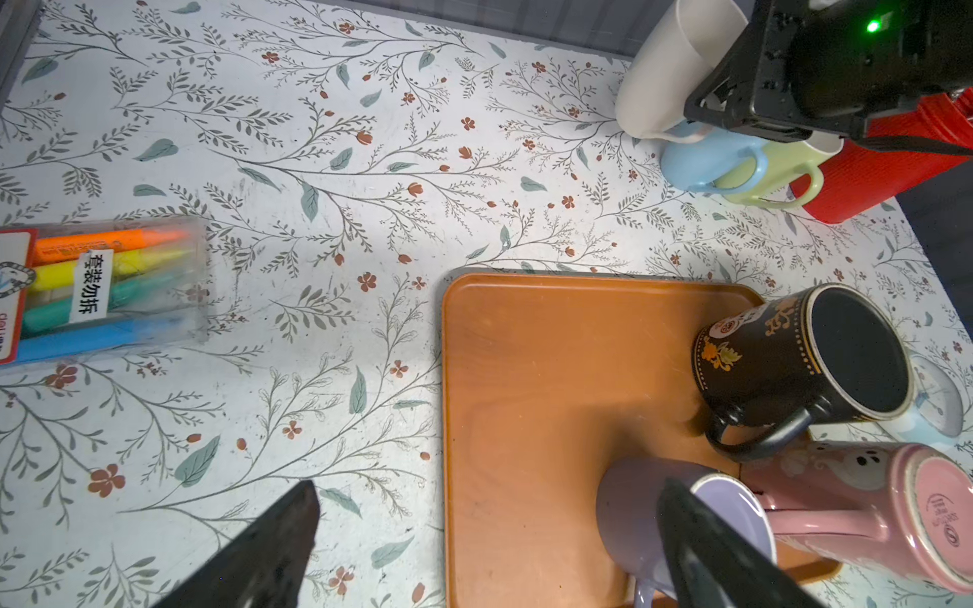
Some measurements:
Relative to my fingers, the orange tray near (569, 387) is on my right.
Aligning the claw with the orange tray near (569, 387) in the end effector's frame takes 8 cm to the right and 12 cm down.
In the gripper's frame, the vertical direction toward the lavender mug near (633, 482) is down.
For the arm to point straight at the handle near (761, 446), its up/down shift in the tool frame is 12 cm down.
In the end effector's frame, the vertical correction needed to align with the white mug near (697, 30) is 16 cm up.
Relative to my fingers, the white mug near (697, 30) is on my right.
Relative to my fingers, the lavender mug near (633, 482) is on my right.
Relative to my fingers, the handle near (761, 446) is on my right.
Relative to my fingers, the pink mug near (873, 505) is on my right.
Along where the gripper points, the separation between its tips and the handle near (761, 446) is 13 cm.
